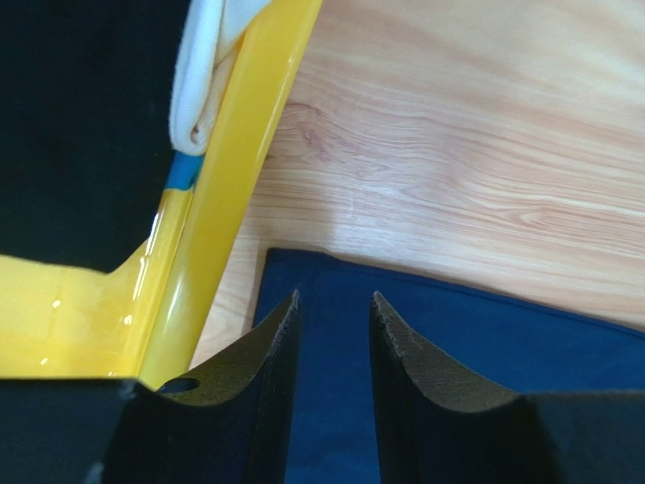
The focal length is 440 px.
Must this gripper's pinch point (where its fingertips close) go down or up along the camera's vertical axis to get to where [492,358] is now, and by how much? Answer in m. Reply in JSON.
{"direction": "down", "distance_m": 0.037}

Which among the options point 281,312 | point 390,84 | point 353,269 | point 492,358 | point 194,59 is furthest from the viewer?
point 492,358

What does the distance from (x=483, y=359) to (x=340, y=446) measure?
0.084 meters

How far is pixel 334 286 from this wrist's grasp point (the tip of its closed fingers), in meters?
0.033

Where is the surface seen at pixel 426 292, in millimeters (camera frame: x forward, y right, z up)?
(190, 46, -22)

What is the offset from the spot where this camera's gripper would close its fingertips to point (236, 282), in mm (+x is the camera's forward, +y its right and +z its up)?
(26, -39, 4)

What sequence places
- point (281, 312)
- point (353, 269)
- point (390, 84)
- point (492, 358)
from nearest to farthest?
point (281, 312)
point (390, 84)
point (353, 269)
point (492, 358)

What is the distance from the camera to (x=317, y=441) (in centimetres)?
21.6

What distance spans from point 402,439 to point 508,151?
13.5 centimetres

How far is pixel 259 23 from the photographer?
0.085 metres

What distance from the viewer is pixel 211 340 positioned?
18.5cm

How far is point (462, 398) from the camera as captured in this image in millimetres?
66

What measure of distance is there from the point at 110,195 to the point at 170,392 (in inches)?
2.99

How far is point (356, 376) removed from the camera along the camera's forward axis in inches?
8.03

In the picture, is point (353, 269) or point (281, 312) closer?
point (281, 312)

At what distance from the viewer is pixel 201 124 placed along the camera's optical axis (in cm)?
9.2

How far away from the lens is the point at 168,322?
0.360 feet

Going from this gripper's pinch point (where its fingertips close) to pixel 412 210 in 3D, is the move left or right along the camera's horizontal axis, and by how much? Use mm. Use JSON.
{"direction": "right", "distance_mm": 32}

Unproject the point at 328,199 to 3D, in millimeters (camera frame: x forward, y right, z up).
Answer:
(167, 3, 16)

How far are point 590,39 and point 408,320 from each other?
0.432ft

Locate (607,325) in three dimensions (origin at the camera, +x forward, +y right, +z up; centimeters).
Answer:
(21.4, 14.5, -4.2)

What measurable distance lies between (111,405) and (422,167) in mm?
152

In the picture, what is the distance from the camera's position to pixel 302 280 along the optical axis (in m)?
0.179

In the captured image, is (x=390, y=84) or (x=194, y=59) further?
(x=390, y=84)

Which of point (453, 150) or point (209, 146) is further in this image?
point (453, 150)

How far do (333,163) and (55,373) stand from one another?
13.9 cm

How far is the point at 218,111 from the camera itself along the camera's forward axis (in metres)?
0.092
